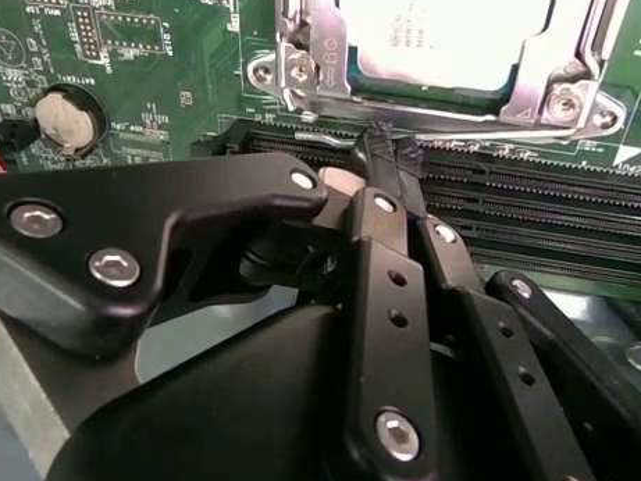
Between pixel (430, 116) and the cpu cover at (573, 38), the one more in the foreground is the cpu cover at (573, 38).
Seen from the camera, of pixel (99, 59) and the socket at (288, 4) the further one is pixel (99, 59).
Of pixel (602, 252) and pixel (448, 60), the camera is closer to pixel (448, 60).
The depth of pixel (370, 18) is 0.13 m.
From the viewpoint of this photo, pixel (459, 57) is 0.13 m away.
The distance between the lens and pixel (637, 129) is 0.14 m.
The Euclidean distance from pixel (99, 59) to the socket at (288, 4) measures 0.07 m.
